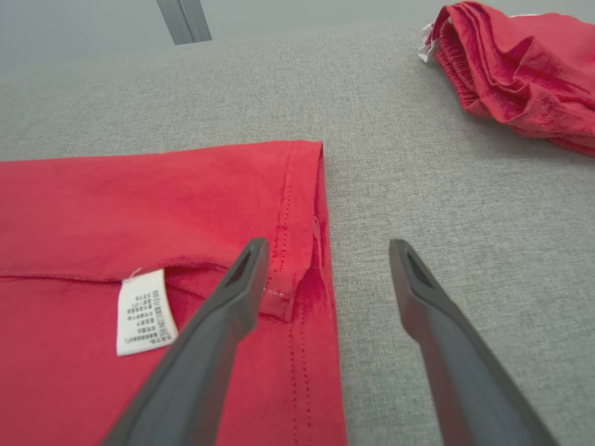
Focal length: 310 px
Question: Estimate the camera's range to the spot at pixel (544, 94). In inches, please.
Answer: Around 5.5 in.

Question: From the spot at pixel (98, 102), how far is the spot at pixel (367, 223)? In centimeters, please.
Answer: Around 24.8 cm.

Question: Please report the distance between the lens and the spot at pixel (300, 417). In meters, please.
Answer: Around 0.109 m.

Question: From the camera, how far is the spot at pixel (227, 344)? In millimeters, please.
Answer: Around 73 mm.

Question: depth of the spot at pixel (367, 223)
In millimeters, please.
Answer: Around 156 mm.

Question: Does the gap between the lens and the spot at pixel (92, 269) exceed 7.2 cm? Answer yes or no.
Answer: Yes.

